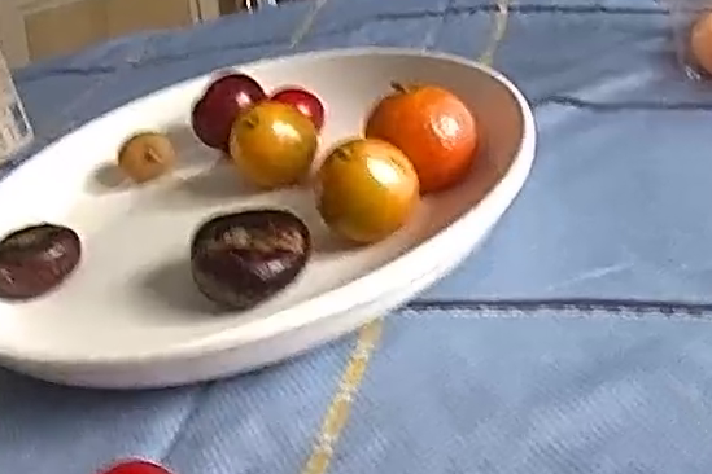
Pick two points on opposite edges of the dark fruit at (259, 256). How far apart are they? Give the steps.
Real size ≈ 4.3 cm
Edges: (193, 268), (310, 248)
Size in the image = √((310 - 193)² + (268 - 248)²) = 119 px
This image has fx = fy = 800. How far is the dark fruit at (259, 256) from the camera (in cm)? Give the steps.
Depth = focal length × real size / size in the image = 800 × 4.3 / 119 = 28.9 cm
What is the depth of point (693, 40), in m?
0.38
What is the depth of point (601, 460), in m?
0.21
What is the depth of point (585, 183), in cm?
31.8
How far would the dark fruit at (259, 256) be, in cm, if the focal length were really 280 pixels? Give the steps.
Depth = focal length × real size / size in the image = 280 × 4.3 / 119 = 10.1 cm
